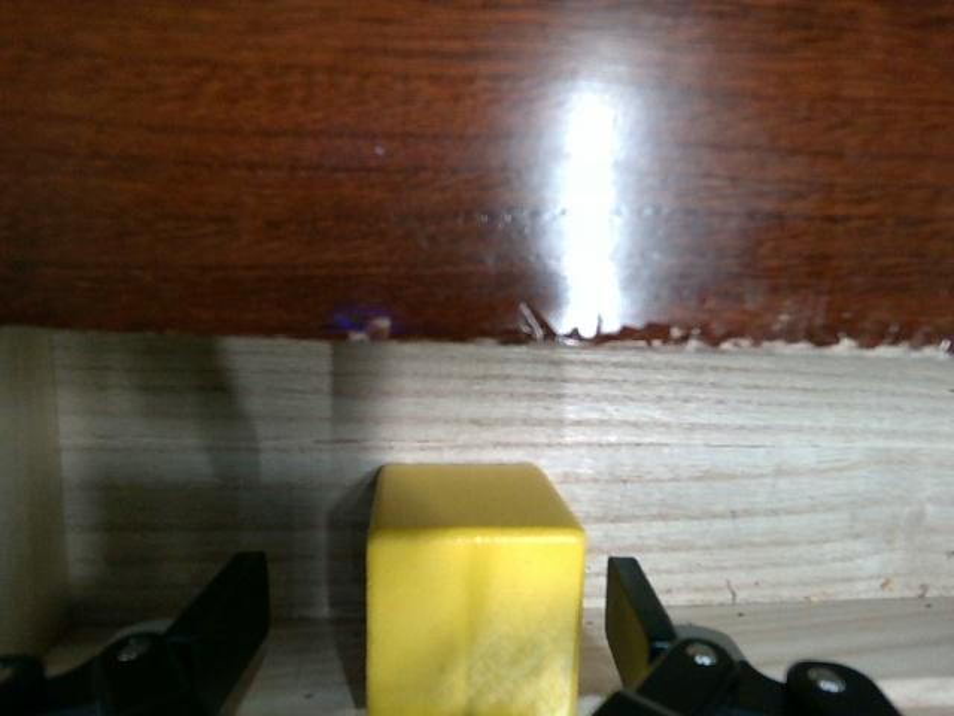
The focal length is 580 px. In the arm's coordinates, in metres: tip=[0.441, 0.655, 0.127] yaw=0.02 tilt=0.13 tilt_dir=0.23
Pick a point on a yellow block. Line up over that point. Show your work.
Yellow block: pixel (474, 545)
Going straight down, the gripper lands at: (442, 570)
Offset right in the image ≈ 0.004 m
Offset up in the image ≈ 0.023 m
Image right, in the arm's axes = (cos(yaw), sin(yaw)) = (cos(0.02), sin(0.02)) = (1.000, 0.020)
Image up, in the arm's axes = (-sin(yaw), cos(yaw)) = (-0.020, 1.000)
Move = offset right * image right + offset up * image up = 0.004 * (1.000, 0.020) + 0.023 * (-0.020, 1.000) = (0.004, 0.023) m
New position = tip + move = (0.441, 0.655) + (0.004, 0.023) = (0.445, 0.678) m
Distance to move = sqrt(0.004^2 + 0.023^2) = 0.023 m
Lined up before moving (within 0.02 m)? 0.023 >= 0.02, so no
